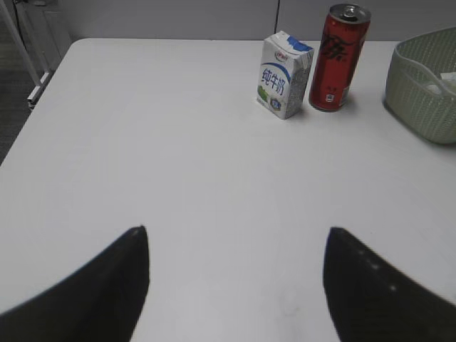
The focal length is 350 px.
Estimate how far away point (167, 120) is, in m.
0.51
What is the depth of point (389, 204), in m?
0.41
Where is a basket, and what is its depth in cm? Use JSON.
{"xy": [418, 96], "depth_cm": 45.9}
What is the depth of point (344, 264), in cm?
10.1
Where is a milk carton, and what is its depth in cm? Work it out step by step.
Location: (287, 57)
Endpoints: (275, 114), (291, 36)
Span in the image = sqrt((291 - 275)**2 + (114 - 36)**2) = 80 px
Real span ~ 10.8 cm
Distance = focal length * real span / span in the image = 350 * 10.8 / 80 = 47.3 cm
